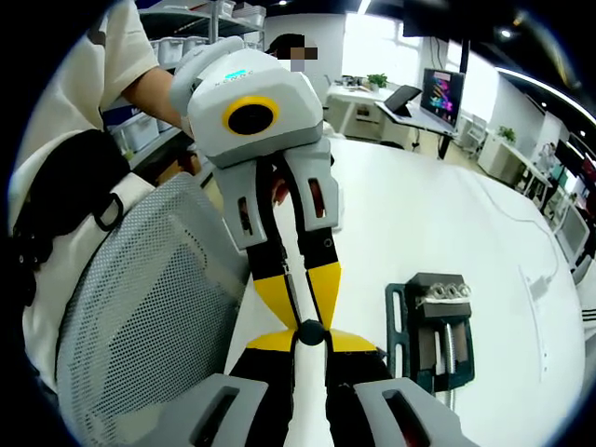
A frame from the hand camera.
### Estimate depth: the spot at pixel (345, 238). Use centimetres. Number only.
30.4

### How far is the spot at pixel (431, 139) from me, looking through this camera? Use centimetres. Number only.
275.3

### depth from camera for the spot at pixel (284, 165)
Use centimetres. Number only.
12.7

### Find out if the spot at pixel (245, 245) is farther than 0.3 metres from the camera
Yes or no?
no

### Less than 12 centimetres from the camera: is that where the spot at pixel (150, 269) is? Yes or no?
no

